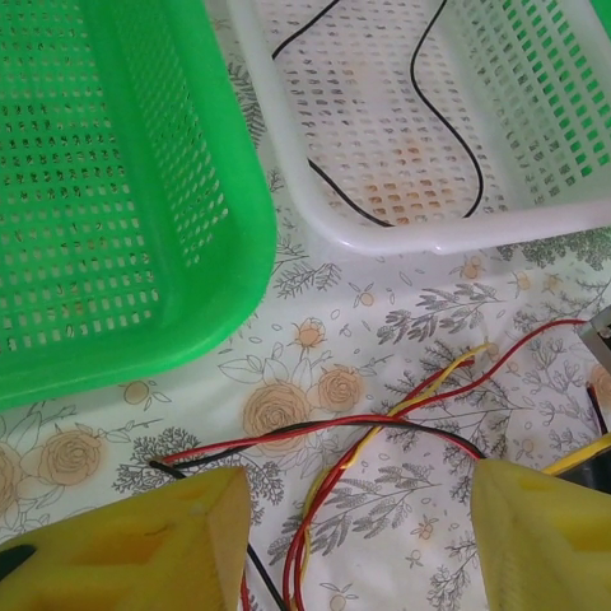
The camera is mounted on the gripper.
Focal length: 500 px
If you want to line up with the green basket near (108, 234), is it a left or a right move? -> Left.
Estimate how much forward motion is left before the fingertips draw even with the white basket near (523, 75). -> 36.5 cm.
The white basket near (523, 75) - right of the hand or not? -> Yes.
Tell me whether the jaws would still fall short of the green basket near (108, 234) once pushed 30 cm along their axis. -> No.
